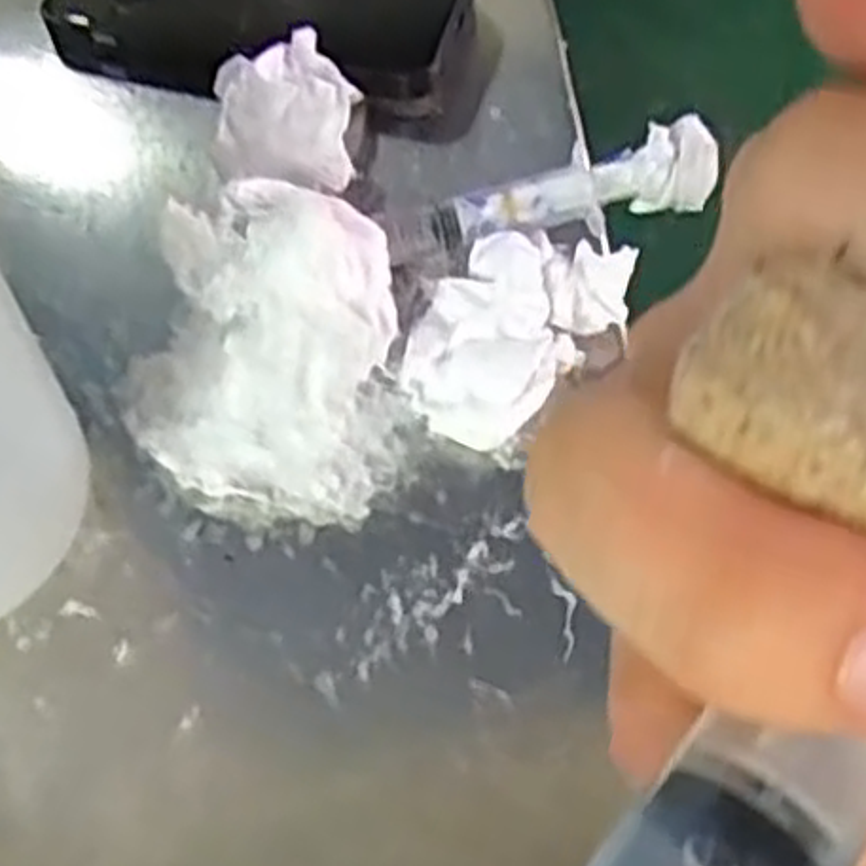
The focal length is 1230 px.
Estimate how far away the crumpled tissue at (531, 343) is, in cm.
37.4
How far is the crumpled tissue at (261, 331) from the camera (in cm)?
35.1
